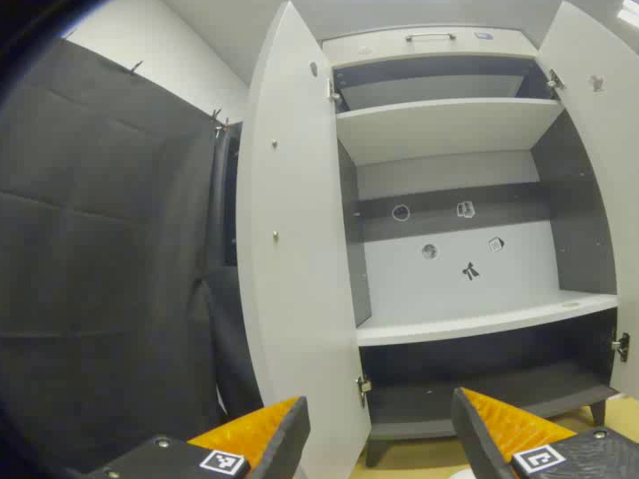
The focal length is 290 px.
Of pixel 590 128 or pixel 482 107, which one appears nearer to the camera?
pixel 590 128

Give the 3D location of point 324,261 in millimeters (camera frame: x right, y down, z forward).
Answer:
(6, 32, 365)

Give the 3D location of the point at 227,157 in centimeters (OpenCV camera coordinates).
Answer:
(-41.2, -39.8, 114.6)

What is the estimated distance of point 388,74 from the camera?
609 millimetres

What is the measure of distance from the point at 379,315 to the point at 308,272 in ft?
1.31

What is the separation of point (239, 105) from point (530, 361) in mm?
2976

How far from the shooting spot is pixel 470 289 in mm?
589

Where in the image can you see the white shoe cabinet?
(451, 323)

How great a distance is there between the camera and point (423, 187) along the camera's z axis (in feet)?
2.20

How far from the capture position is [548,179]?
20.82 inches

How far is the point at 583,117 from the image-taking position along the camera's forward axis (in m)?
0.31

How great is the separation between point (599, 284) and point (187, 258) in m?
1.25

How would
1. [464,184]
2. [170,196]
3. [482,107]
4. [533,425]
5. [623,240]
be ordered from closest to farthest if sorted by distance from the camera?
[533,425] → [623,240] → [482,107] → [464,184] → [170,196]

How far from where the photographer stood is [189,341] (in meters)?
0.94

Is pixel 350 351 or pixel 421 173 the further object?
pixel 421 173

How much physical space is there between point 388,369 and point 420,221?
40.7cm

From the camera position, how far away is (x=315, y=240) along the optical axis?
0.35 m

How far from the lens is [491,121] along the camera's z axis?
1.693ft
